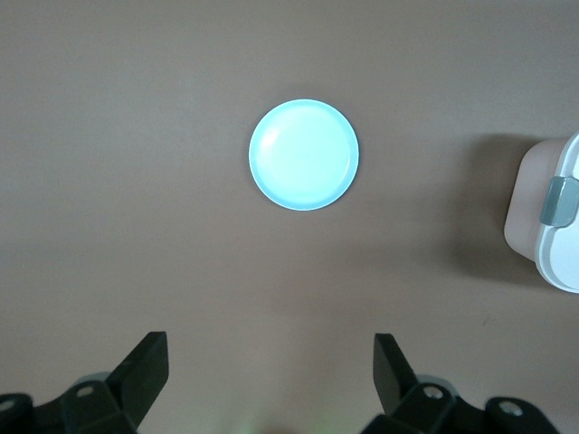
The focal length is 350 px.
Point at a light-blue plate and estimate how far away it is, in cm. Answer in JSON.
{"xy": [304, 153], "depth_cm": 60.4}
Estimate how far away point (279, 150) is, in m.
0.60
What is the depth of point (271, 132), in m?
0.59
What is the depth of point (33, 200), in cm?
64.6
